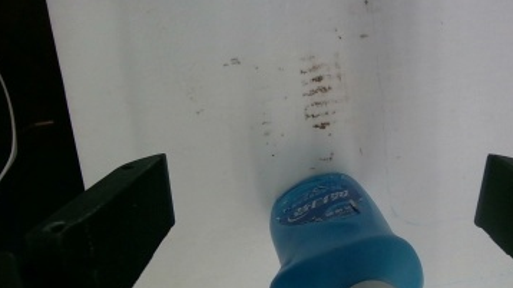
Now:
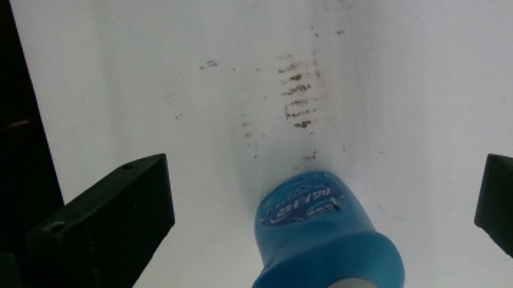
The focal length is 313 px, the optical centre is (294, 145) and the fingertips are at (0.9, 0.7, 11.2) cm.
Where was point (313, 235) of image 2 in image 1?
[332, 236]
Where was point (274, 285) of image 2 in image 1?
[294, 284]
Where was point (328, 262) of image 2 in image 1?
[349, 264]
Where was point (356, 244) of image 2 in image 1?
[376, 247]
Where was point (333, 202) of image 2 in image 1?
[352, 204]
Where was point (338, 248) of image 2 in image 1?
[359, 250]
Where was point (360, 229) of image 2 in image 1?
[380, 232]
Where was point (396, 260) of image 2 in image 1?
[415, 264]
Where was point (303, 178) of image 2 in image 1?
[319, 179]
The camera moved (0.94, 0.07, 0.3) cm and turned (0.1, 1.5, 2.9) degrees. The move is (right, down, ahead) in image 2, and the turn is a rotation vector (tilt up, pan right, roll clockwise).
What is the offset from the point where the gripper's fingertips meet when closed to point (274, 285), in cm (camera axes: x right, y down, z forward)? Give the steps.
In image 1: (294, 284)
Lens distortion: small
With the camera's turn undone = (294, 284) rotated by (-0.1, -1.5, -2.9) degrees = (293, 285)
Disparity in x = 293 - 274 = 19 px
Pixels from centre = 293 - 294 = -1 px
Depth = (focal length × move right - pixels from centre × move ahead) / disparity = (313 × 0.94 - (-1) × 0.3) / 19 = (294.22 - (-0.3)) / 19 = 294.52 / 19 = 15.5 cm
Right of the camera = (x - centre x) × depth / focal length = (274 - 294) × 15.5 / 313 = -1.0 cm
Down from the camera = (y - centre y) × depth / focal length = (285 - 145) × 15.5 / 313 = 6.9 cm
Offset = (right, down, depth) - fingertips = (-1.0, 6.9, 15.5) - (0.9, 0.7, 11.2) = (-1.9, 6.2, 4.3) cm
If I closed now, would that point be between the fingertips? no
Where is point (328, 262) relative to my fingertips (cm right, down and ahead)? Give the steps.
In image 1: (349, 264)
Lens distortion: small
With the camera's turn undone = (349, 264) rotated by (-0.1, -1.5, -2.9) degrees = (347, 261)
Disparity in x = 347 - 328 = 19 px
Pixels from centre = 347 - 294 = 53 px
Depth = (focal length × move right - pixels from centre × move ahead) / disparity = (313 × 0.94 - 53 × 0.3) / 19 = (294.22 - 15.9) / 19 = 278.32 / 19 = 14.6 cm
Right of the camera = (x - centre x) × depth / focal length = (328 - 294) × 14.6 / 313 = 1.6 cm
Down from the camera = (y - centre y) × depth / focal length = (262 - 145) × 14.6 / 313 = 5.5 cm
Offset = (right, down, depth) - fingertips = (1.6, 5.5, 14.6) - (0.9, 0.7, 11.2) = (0.7, 4.8, 3.4) cm
If I closed now, would that point be between the fingertips? no
